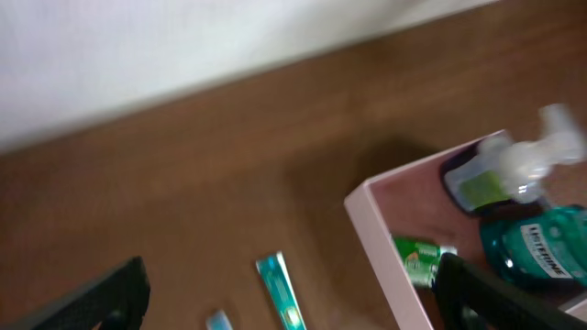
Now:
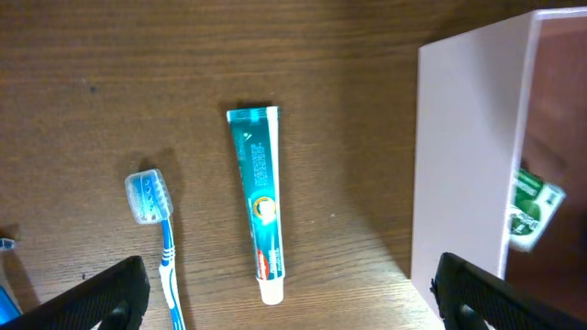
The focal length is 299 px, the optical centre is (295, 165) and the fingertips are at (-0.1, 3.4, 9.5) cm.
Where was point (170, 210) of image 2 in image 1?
out of view
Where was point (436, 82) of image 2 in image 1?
[356, 217]
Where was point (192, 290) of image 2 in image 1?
out of view
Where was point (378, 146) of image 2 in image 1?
[344, 258]
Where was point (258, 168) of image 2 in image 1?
[281, 292]
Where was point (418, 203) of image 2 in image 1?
[382, 286]
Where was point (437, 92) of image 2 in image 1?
[359, 221]
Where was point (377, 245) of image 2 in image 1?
[371, 323]
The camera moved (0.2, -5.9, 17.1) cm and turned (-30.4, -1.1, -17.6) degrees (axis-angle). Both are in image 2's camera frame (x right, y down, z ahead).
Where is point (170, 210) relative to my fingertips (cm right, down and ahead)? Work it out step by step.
In image 1: out of view, so can't triangulate
Depth by eye ≈ 21.5 cm
Right of the camera = (x - centre x) * depth / focal length = (170 - 295) * 21.5 / 299 = -9.0 cm
Down from the camera = (y - centre y) * depth / focal length = (210 - 165) * 21.5 / 299 = 3.2 cm
From the fingertips = (right, down, depth) - fingertips = (-9.0, 3.2, 21.5) - (-0.1, 3.4, 9.5) = (-8.9, -0.2, 12.0) cm
If I closed now, would that point be between the fingertips? no
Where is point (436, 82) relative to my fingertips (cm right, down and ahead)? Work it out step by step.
In image 1: (356, 217)
Lens distortion: small
With the camera's turn undone = (356, 217) rotated by (30.4, 1.1, 17.6) degrees = (370, 74)
Parallax in x = 370 - 436 = -66 px
Pixels from centre = 370 - 295 = 75 px
Depth = (focal length * move right - pixels from centre * move ahead) / parallax = (299 * 0.2 - 75 * 17.1) / (-66) = (59.8 - 1282.5) / (-66) = -1222.7 / (-66) = 18.5 cm
Right of the camera = (x - centre x) * depth / focal length = (436 - 295) * 18.5 / 299 = 8.7 cm
Down from the camera = (y - centre y) * depth / focal length = (82 - 165) * 18.5 / 299 = -5.1 cm
From the fingertips = (right, down, depth) - fingertips = (8.7, -5.1, 18.5) - (-0.1, 3.4, 9.5) = (8.8, -8.5, 9.0) cm
If I closed now, would that point be between the fingertips? no
